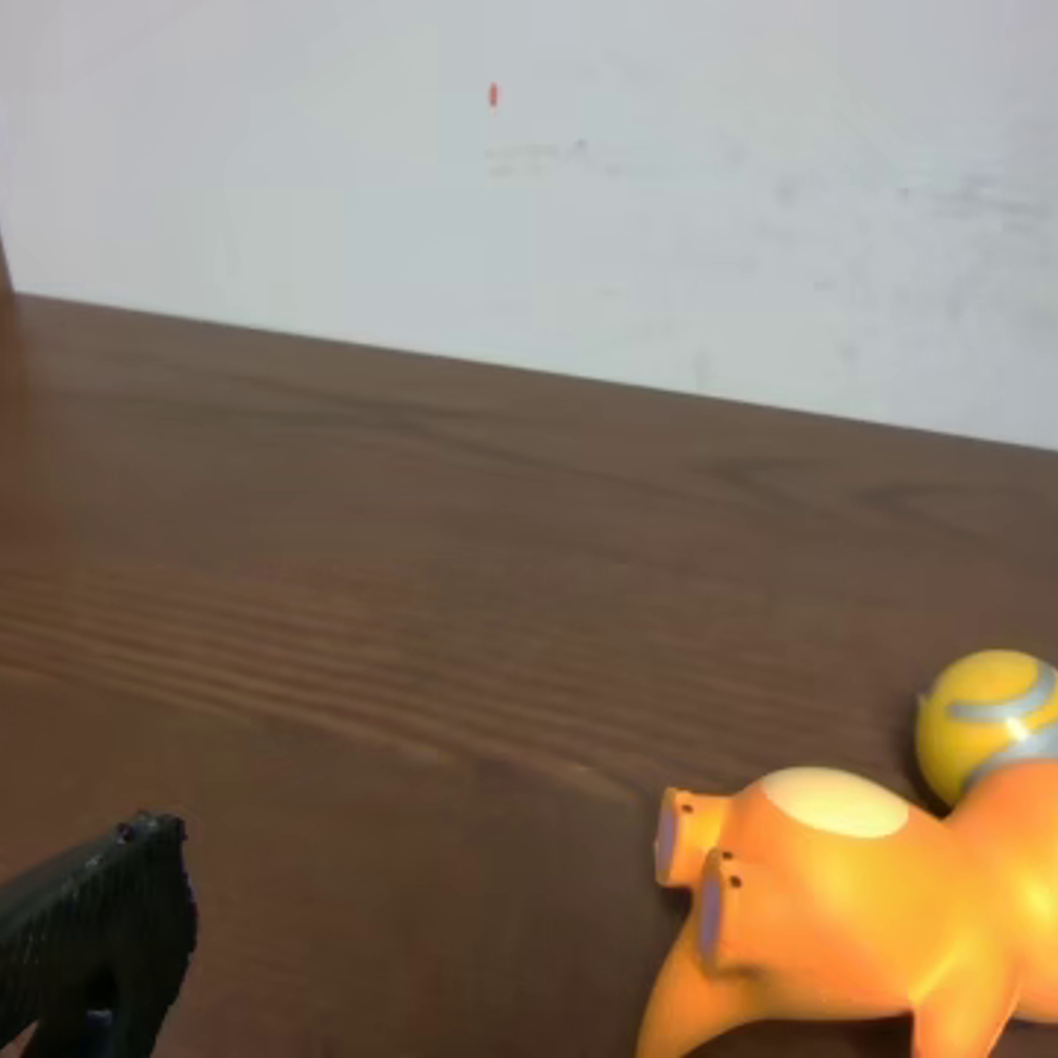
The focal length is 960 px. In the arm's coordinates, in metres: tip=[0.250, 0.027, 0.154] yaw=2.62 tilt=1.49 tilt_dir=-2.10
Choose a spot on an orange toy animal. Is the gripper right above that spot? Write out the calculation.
Orange toy animal: pixel (877, 912)
Going straight down, the gripper lands: below the image
Gap right in the image ≈ 0.068 m
Gap up in the image ≈ 0.079 m
Image right, in the arm's axes = (cos(yaw), sin(yaw)) = (cos(2.62), sin(2.62)) = (-0.867, 0.498)
Image up, in the arm's axes = (-sin(yaw), cos(yaw)) = (-0.498, -0.867)
Move = gap right × image right + gap up × image up = 0.068 × (-0.867, 0.498) + 0.079 × (-0.498, -0.867) = (-0.098, -0.035) m
New position = tip + move = (0.250, 0.027) + (-0.098, -0.035) = (0.152, -0.008) m
Distance to move = √((-0.098)² + (-0.035)²) = 0.104 m
Lined up (within 0.02 m)? 0.104 ≥ 0.02, so no
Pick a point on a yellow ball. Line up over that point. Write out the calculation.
Yellow ball: pixel (1009, 715)
Going straight down, the gripper lands: below the image
Gap right in the image ≈ 0.130 m
Gap up in the image ≈ 0.163 m
Image right, in the arm's axes = (cos(yaw), sin(yaw)) = (cos(2.62), sin(2.62)) = (-0.867, 0.498)
Image up, in the arm's axes = (-sin(yaw), cos(yaw)) = (-0.498, -0.867)
Move = gap right × image right + gap up × image up = 0.130 × (-0.867, 0.498) + 0.163 × (-0.498, -0.867) = (-0.194, -0.077) m
New position = tip + move = (0.250, 0.027) + (-0.194, -0.077) = (0.056, -0.050) m
Distance to move = √((-0.194)² + (-0.077)²) = 0.209 m
Lined up to begin with (within 0.02 m)? 0.209 ≥ 0.02, so no
